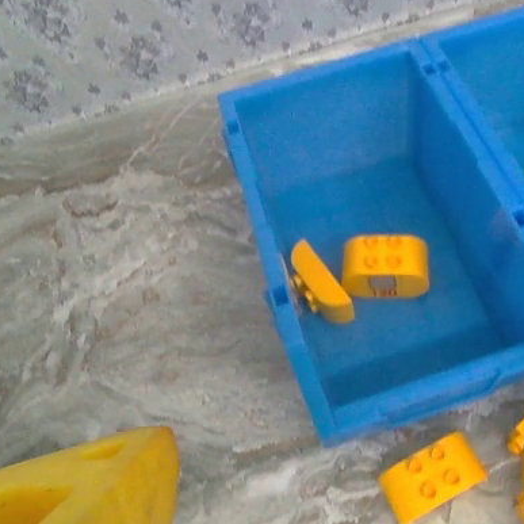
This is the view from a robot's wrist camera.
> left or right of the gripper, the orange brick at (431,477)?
right
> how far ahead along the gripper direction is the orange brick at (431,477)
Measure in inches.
6.4
